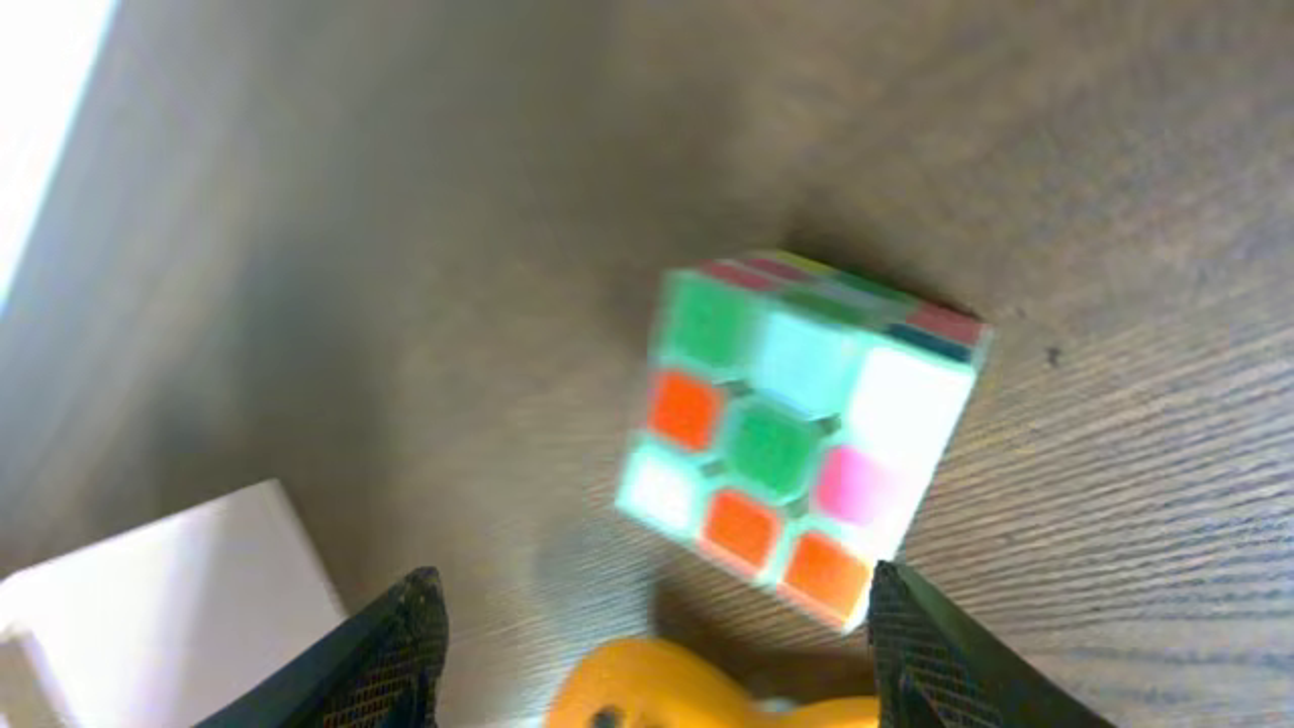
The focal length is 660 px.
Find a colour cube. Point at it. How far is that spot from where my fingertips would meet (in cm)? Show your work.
Where the fingertips would meet: at (639, 602), depth ≈ 9.5 cm
Colour cube: at (815, 367), depth ≈ 11.6 cm
Ahead = object depth - fingertip depth = 11.6 - 9.5 = 2.1 cm
Right of the fingertips ≈ 3.1 cm
Down from the fingertips ≈ -3.4 cm
Straight-line distance = sqrt(ahead^2 + right^2 + down^2) = sqrt(2.1^2 + 3.1^2 + (-3.4)^2) = 5.1 cm
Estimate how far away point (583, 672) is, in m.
0.186
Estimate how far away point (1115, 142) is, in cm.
13.5
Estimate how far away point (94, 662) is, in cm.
24.4
